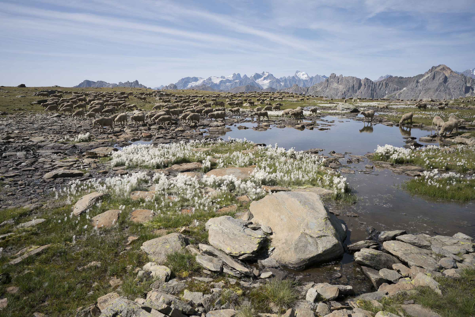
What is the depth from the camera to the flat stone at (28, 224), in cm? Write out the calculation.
Opposite edges: (15, 228), (44, 219)
Real size across the line of sight ≈ 42.1 cm
Apparent size = sqrt((44 - 15)^2 + (228 - 219)^2) = 30 px
Focal length ≈ 330 px
Depth = focal length * real size / apparent size = 330 * 42.1 / 30 = 463.1 cm
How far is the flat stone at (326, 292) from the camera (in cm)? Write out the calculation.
Opposite edges: (314, 286), (338, 296)
Real size across the line of sight ≈ 22.9 cm
Apparent size = sqrt((338 - 314)^2 + (296 - 286)^2) = 26 px
Depth = focal length * real size / apparent size = 330 * 22.9 / 26 = 290.7 cm
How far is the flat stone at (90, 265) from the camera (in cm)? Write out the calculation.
Opposite edges: (78, 268), (100, 264)
Real size across the line of sight ≈ 22.7 cm
Apparent size = sqrt((100 - 78)^2 + (268 - 264)^2) = 22 px
Depth = focal length * real size / apparent size = 330 * 22.7 / 22 = 340.5 cm
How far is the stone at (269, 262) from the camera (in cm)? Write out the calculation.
Opposite edges: (258, 264), (278, 264)
Real size across the line of sight ≈ 22.4 cm
Apparent size = 278 - 258 = 20 px
Depth = focal length * real size / apparent size = 330 * 22.4 / 20 = 369.6 cm
